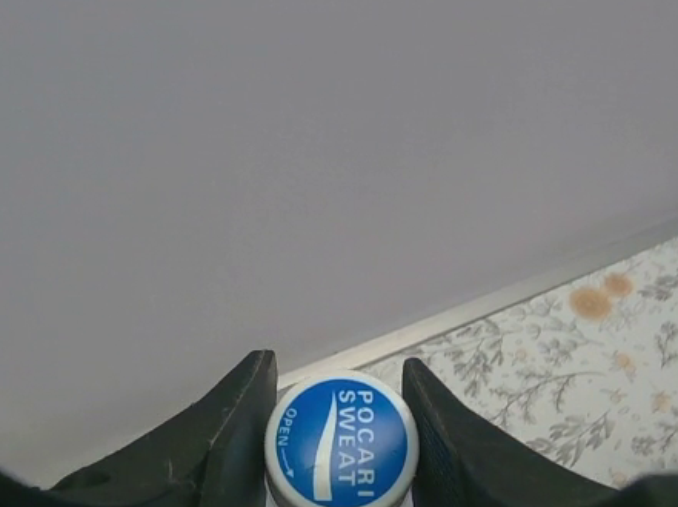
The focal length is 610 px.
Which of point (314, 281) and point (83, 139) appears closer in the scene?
point (83, 139)

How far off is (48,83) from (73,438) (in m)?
0.326

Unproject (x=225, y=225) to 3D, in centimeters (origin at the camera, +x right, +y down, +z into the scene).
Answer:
(-7.5, -1.8, 40.1)

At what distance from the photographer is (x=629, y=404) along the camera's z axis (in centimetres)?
52.3

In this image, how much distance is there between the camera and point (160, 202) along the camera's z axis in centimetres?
36.5

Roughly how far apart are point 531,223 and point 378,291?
0.514 ft

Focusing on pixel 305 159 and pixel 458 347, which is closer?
pixel 305 159

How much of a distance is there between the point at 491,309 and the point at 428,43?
0.999 ft

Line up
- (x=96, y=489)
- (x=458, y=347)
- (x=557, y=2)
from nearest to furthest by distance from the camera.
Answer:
(x=96, y=489) → (x=557, y=2) → (x=458, y=347)

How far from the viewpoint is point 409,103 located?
15.43 inches

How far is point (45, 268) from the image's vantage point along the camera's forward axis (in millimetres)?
364

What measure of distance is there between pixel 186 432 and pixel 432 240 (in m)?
0.433

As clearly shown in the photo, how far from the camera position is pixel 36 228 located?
342mm

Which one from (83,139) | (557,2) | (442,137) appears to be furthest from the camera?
(442,137)

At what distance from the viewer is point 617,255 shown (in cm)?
63.2

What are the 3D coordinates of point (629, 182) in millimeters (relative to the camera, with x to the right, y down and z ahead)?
(278, -68, 579)

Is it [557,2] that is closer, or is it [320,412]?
[320,412]

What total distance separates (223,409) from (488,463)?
4.6 cm

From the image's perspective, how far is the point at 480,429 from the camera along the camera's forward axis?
9.5 centimetres

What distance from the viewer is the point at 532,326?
0.577 m

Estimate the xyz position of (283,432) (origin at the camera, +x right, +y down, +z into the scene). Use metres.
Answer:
(-0.011, 0.035, 0.116)

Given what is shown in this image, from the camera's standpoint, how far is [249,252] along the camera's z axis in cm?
42.9

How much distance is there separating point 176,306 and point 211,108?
0.535ft
